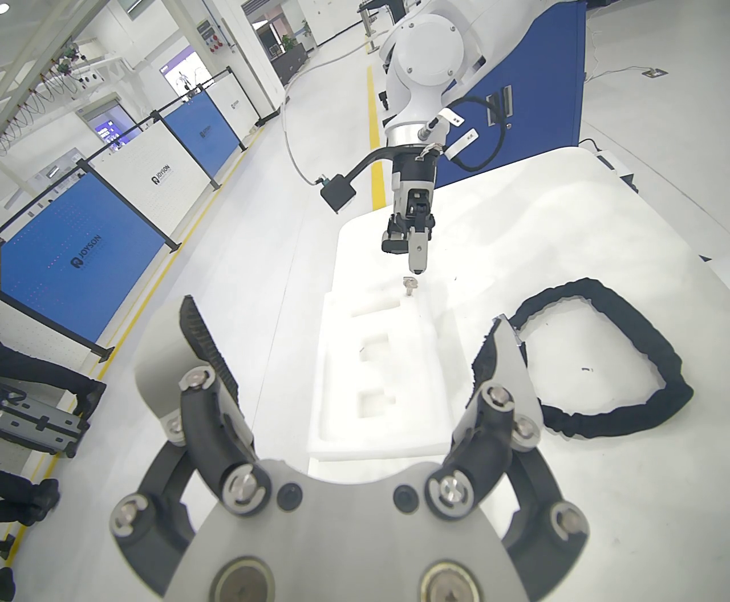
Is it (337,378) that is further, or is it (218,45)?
(218,45)

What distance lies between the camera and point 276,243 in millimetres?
2244

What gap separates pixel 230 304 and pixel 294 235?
733 millimetres

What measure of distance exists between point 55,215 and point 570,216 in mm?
3414

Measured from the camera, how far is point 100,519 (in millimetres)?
1332

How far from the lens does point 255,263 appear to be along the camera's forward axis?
219.3 cm

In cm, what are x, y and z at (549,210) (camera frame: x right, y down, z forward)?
(38.4, -18.2, 50.6)

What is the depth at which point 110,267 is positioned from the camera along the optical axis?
8.241 feet

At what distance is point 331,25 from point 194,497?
7.573 meters

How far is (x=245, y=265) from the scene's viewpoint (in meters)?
2.235

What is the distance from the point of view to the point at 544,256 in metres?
0.453

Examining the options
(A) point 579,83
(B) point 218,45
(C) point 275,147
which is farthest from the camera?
(B) point 218,45

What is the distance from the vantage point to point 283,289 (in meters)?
1.819

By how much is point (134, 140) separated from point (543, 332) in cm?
419.8

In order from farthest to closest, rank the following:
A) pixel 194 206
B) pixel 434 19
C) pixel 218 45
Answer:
1. pixel 218 45
2. pixel 194 206
3. pixel 434 19

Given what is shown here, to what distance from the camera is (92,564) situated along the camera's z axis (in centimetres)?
118.2

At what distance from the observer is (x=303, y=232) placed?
2.162m

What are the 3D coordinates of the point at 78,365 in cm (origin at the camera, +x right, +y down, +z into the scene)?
(-232.7, 51.1, 220.7)

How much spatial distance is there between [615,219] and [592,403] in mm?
334

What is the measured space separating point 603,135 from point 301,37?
643.4cm

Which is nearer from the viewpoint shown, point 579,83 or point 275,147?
point 579,83

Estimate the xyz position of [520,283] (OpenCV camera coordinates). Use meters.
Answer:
(0.283, -0.038, 0.443)

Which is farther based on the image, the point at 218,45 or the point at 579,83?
the point at 218,45
